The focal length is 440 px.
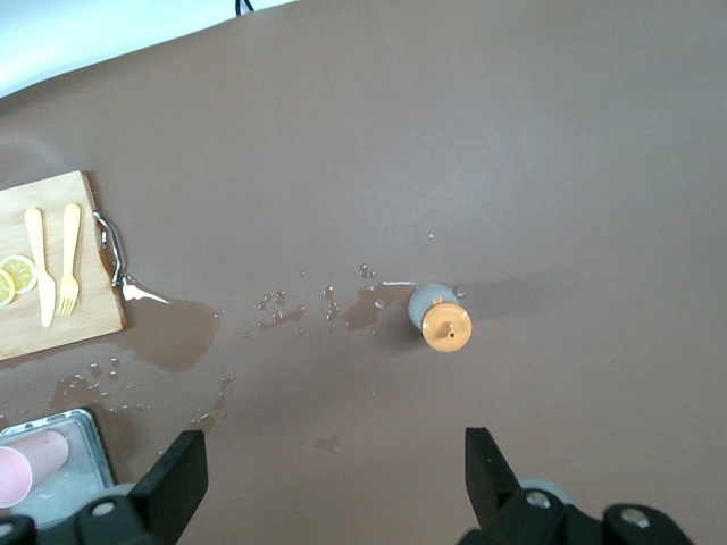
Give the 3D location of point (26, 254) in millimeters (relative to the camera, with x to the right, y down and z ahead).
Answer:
(-493, -28, 632)

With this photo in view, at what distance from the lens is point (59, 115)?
0.638 metres

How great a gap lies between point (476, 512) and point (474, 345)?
1.661 feet

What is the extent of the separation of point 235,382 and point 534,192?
51.2 cm

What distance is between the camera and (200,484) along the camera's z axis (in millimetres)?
145

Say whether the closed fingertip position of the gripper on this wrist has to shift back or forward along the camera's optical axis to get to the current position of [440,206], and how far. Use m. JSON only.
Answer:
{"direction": "forward", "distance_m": 0.459}

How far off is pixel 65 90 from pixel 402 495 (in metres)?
0.776

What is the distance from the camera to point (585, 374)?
628mm

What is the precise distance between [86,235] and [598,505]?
0.843m

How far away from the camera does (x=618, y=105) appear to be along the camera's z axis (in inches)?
23.67

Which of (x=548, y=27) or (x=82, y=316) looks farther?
(x=82, y=316)

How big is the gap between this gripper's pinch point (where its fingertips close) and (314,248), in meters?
0.485

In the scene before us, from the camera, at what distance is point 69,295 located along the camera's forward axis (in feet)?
2.078

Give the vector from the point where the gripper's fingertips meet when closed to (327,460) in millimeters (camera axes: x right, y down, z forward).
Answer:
(-47, 218, 490)

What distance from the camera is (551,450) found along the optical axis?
25.07 inches

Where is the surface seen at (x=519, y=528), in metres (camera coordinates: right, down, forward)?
(0.033, 0.055, 0.094)

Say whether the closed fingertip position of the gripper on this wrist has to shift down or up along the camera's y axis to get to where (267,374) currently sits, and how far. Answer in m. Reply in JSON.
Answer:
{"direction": "down", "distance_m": 0.088}

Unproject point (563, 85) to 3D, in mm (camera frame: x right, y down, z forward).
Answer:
(274, -261, 603)

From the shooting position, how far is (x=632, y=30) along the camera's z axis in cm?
59.4

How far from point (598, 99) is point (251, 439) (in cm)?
69.7

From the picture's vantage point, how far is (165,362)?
0.655 metres

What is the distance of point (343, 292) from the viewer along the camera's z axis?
636 millimetres

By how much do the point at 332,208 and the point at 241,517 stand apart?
19.20 inches
